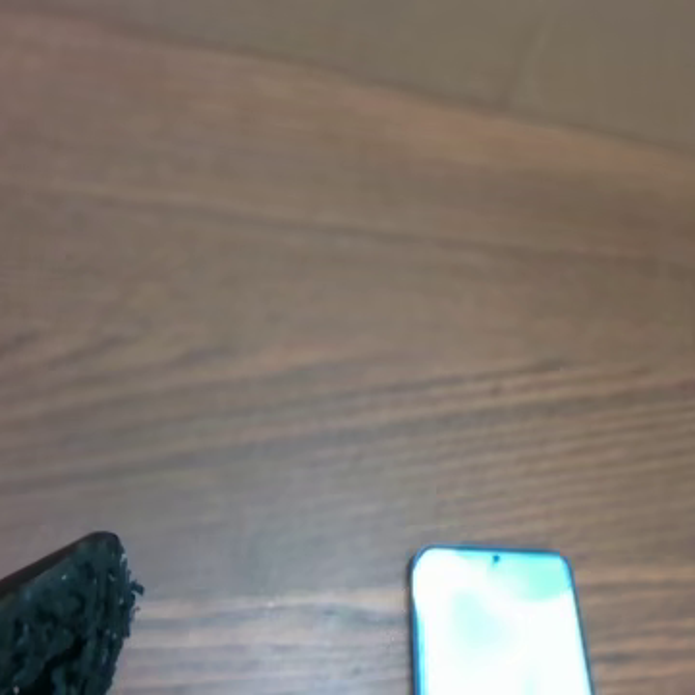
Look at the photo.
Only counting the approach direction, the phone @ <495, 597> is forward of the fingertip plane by 12.2 cm.
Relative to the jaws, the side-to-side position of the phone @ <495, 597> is 2.5 cm to the right.
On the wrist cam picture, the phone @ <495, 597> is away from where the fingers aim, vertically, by 13.9 cm down.
